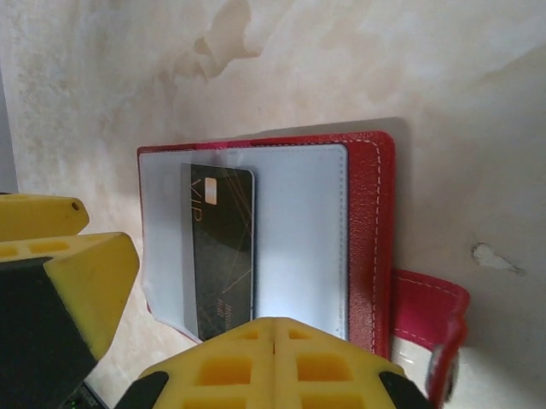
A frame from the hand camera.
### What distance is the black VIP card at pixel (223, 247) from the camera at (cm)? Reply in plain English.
The black VIP card at pixel (223, 247) is at a depth of 14.6 centimetres.

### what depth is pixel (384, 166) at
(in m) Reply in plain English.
Seen from the camera, pixel (384, 166) lies at a depth of 0.096 metres.

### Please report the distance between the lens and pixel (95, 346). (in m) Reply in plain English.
The estimated depth of pixel (95, 346) from the camera is 0.097 metres.

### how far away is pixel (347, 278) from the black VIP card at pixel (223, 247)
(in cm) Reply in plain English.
The direct distance between the black VIP card at pixel (223, 247) and pixel (347, 278) works out to 6.0 centimetres.

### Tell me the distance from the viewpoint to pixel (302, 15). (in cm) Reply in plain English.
In this image, the depth of pixel (302, 15) is roughly 11.4 centimetres.

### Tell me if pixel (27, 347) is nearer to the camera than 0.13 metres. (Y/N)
Y.

